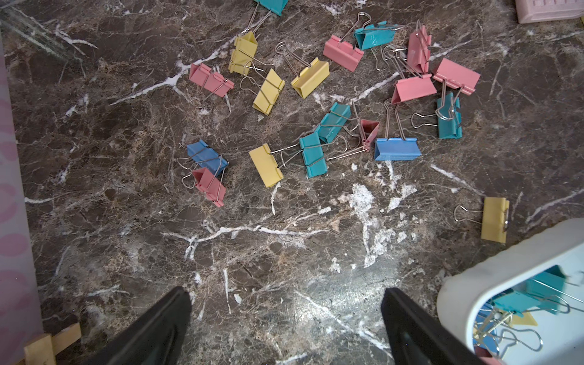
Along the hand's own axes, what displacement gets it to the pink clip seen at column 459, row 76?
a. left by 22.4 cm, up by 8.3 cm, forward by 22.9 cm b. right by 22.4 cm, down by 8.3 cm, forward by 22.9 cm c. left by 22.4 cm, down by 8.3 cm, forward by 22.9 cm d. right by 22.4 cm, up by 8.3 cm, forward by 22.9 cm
d. right by 22.4 cm, up by 8.3 cm, forward by 22.9 cm
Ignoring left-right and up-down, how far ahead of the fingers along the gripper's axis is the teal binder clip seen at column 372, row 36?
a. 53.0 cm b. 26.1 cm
b. 26.1 cm
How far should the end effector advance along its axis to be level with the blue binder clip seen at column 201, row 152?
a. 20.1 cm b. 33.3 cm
a. 20.1 cm
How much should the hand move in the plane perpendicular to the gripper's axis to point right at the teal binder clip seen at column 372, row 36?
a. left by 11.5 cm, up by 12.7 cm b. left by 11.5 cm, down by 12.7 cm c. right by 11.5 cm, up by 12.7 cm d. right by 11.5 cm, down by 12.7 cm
c. right by 11.5 cm, up by 12.7 cm
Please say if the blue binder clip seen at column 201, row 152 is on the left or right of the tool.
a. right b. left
b. left
